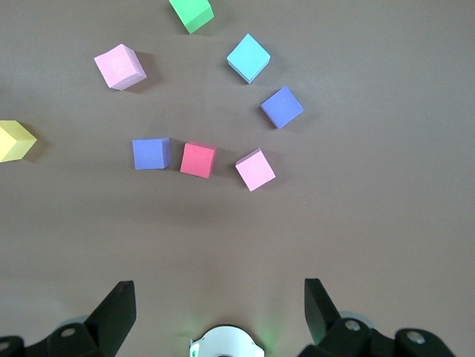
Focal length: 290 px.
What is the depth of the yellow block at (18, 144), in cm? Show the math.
Actual span ~ 8.1 cm
Opposite edges: (18, 122), (18, 159)
Apparent span = 159 - 122 = 37 px
Distance from the camera = focal length * actual span / apparent span = 290 * 8.1 / 37 = 63.5 cm
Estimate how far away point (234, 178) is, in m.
0.65
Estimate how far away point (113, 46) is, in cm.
60.0
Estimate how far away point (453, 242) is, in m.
0.66
